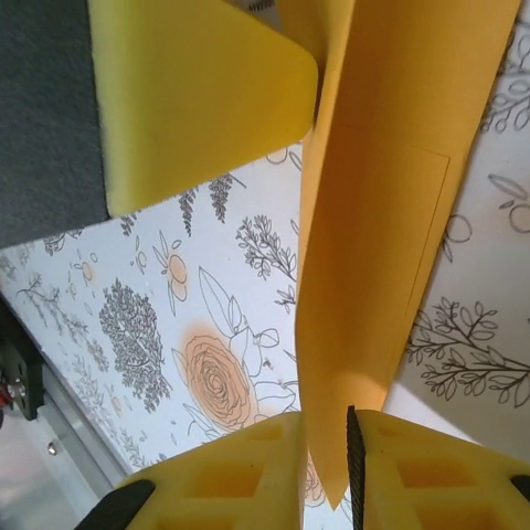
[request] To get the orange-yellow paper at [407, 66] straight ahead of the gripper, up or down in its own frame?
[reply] Up
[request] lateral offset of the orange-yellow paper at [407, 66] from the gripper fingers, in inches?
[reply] Right: 0.6 in
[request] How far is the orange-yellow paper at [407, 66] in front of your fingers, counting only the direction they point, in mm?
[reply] 16 mm
